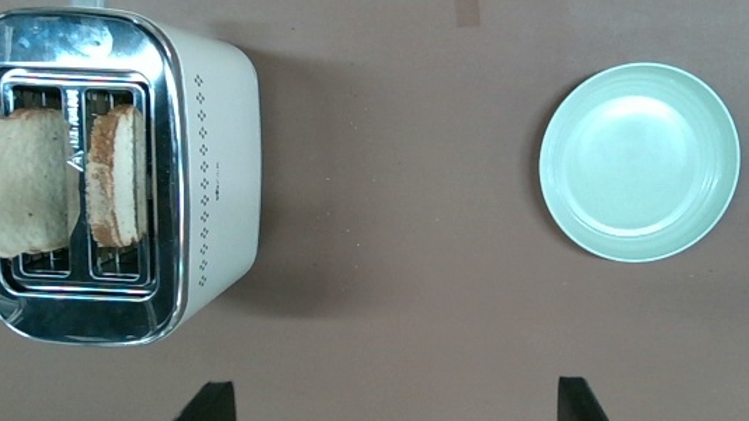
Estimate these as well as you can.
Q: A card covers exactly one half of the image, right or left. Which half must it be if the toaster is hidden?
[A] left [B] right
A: [A]
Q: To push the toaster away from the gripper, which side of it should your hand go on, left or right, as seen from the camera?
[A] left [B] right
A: [B]
